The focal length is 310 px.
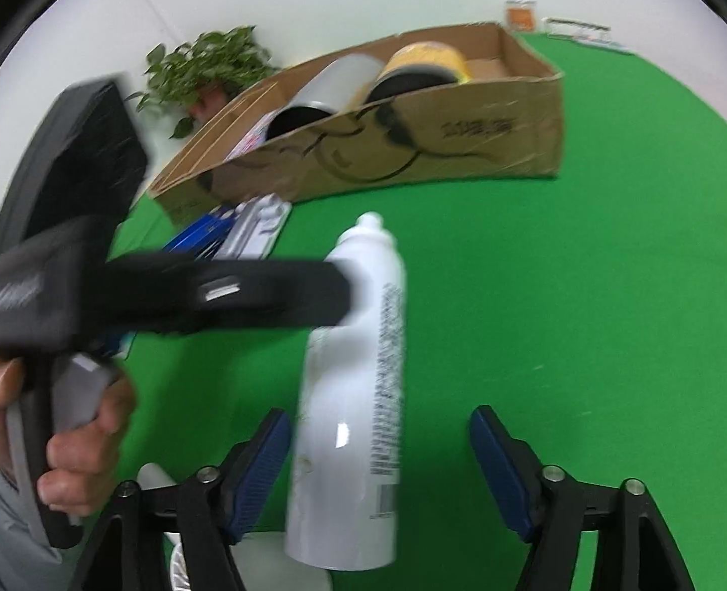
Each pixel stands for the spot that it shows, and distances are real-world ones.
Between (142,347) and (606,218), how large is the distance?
0.480 meters

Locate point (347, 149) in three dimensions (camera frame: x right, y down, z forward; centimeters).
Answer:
(-1.4, -11.9, 23.1)

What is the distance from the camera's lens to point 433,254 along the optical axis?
0.214 meters

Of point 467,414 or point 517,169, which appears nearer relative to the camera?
point 467,414

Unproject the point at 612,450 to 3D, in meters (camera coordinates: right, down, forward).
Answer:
(0.128, 0.076, 0.105)

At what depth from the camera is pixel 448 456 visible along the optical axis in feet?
0.463

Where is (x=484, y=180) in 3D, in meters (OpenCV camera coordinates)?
(0.101, -0.100, 0.235)

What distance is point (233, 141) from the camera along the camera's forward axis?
38.0 centimetres

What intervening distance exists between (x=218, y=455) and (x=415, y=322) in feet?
0.575

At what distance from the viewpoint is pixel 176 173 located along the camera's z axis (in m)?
0.371

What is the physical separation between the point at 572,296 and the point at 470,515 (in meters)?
0.141

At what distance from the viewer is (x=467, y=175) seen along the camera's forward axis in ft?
0.762

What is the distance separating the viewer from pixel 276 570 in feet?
0.434

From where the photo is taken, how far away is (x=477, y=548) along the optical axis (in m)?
0.108

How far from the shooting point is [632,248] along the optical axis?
15.5 centimetres

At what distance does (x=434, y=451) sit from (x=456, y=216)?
0.168 meters

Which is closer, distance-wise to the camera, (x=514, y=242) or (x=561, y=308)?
(x=561, y=308)

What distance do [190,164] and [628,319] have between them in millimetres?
539

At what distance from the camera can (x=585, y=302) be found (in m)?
0.153

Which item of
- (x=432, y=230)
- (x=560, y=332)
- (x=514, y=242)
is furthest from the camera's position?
(x=432, y=230)

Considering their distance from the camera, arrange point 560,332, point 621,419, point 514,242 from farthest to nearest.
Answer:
point 514,242 > point 560,332 > point 621,419

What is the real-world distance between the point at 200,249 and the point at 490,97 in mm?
285

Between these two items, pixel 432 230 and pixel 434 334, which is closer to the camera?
pixel 434 334
